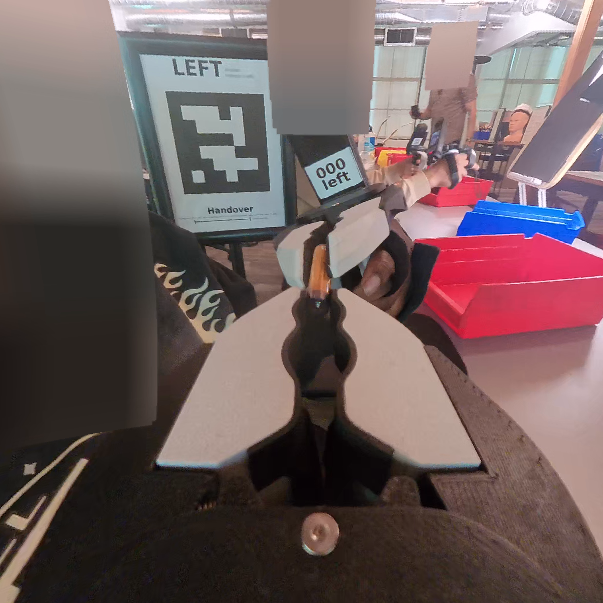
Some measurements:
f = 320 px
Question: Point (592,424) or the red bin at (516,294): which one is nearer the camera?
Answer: Point (592,424)

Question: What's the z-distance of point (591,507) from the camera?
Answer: 26.7 cm

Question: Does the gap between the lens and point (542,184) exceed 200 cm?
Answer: Nope

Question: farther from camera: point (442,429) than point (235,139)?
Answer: Nope

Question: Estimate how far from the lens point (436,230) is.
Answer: 106.7 cm

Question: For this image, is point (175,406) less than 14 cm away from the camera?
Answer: Yep

